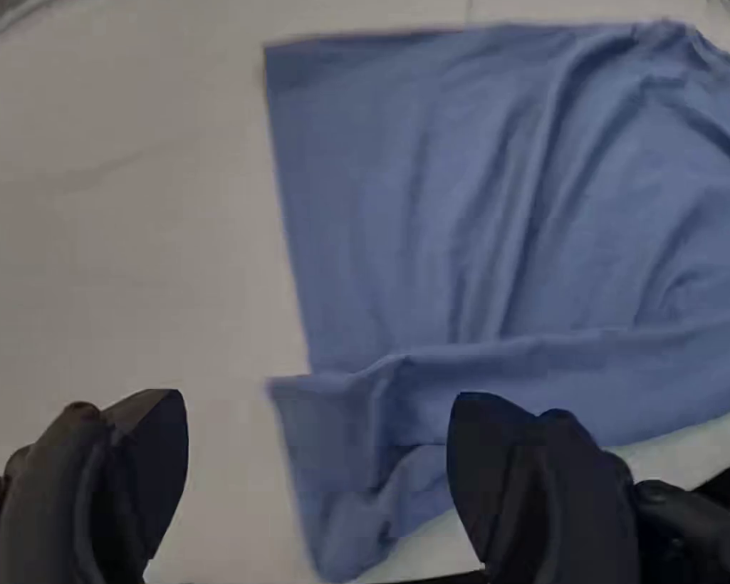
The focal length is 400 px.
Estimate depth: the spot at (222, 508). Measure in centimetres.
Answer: Approximately 18.7cm.
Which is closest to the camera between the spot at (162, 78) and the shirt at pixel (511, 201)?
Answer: Closer: the shirt at pixel (511, 201)
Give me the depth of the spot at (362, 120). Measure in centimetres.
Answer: Around 31.5cm.
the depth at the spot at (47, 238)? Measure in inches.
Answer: About 10.3in.
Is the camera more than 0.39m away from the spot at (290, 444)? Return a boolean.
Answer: False
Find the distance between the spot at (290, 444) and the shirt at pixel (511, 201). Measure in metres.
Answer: Roughly 0.211m in a straight line.
